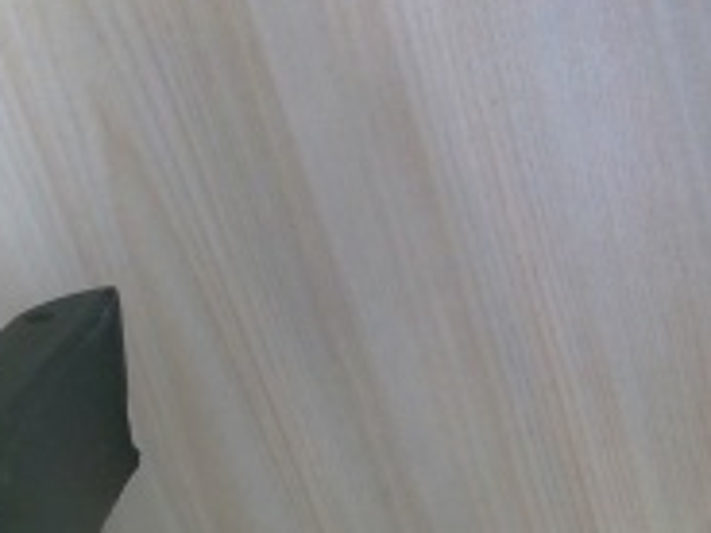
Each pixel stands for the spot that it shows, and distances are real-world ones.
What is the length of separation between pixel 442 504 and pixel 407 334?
0.162 feet

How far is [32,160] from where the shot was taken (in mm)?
195

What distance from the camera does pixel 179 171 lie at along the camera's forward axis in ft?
0.644

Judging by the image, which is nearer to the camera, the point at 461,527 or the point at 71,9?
the point at 71,9

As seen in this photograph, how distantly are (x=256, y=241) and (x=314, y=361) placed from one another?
0.110 ft

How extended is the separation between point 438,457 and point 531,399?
28 millimetres

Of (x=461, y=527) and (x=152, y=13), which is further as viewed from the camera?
(x=461, y=527)

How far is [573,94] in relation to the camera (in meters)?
0.190

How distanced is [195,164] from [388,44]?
52mm

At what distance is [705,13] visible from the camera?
184 millimetres

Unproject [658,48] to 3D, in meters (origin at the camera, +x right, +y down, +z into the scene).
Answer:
(0.067, -0.048, 0.187)

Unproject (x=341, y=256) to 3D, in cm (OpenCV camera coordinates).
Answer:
(-0.3, -0.2, 20.2)

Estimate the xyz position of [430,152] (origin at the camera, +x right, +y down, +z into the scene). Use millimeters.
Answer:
(17, -26, 195)

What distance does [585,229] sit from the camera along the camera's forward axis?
199 millimetres

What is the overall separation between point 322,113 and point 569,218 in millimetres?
63

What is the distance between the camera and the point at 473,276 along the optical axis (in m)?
0.203

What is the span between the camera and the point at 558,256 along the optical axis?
0.201m

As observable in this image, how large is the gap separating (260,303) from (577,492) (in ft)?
0.319

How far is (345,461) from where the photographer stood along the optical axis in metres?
0.218

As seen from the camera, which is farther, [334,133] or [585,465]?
[585,465]

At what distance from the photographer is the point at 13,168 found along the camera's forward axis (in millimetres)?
196
